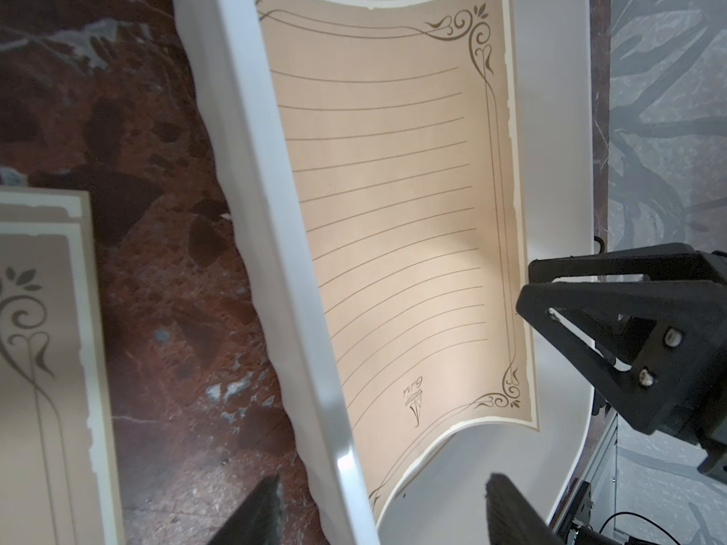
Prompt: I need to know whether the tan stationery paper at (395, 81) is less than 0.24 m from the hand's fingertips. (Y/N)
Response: Y

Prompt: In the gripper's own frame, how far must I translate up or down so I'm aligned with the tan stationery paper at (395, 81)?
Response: 0.102 m up

